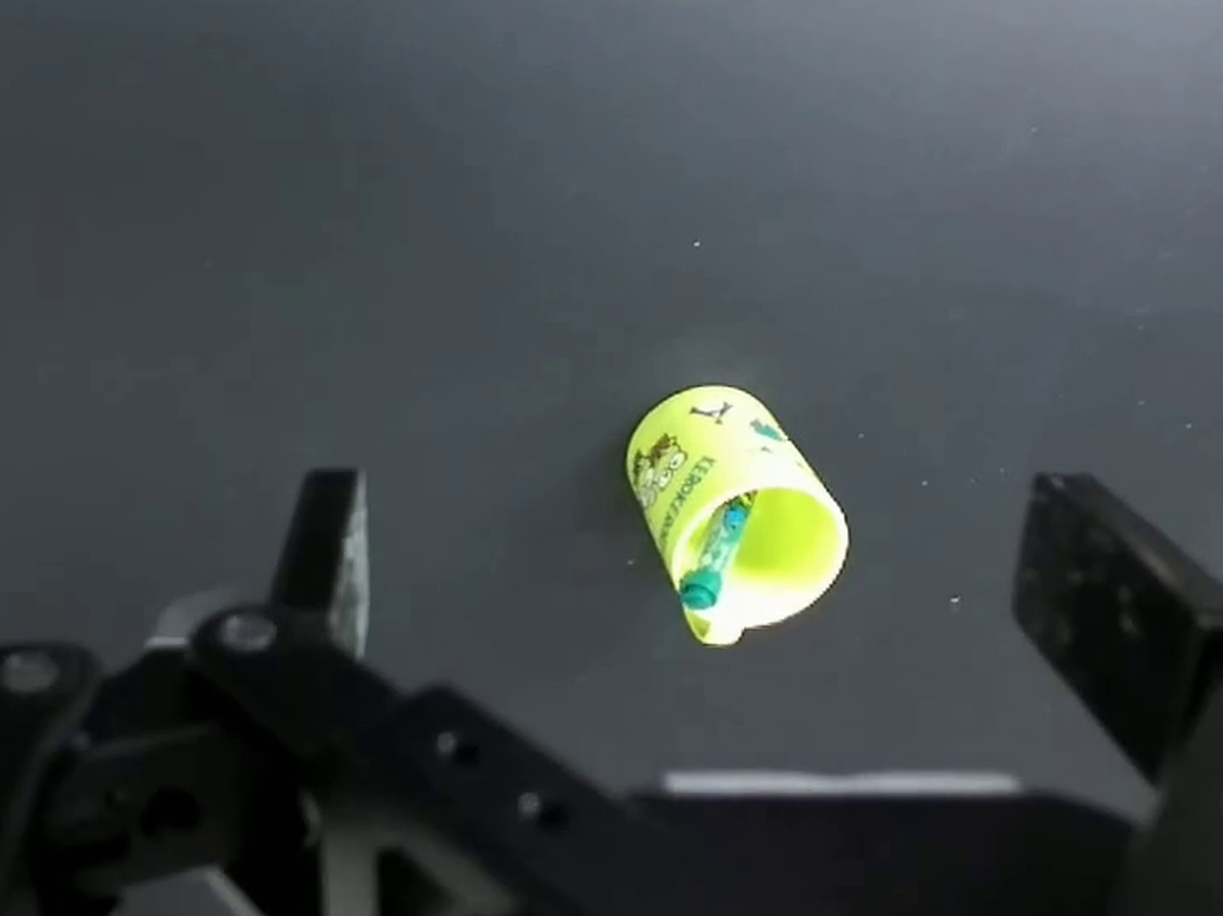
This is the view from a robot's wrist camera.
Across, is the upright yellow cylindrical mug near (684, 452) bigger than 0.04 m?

Yes

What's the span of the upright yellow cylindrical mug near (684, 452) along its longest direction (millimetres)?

Approximately 125 mm

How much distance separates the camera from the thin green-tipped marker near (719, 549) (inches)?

Approximately 23.1 in

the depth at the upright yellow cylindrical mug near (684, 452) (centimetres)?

Approximately 60.3 cm

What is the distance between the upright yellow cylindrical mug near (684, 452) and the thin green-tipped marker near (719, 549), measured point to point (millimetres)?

Approximately 50 mm

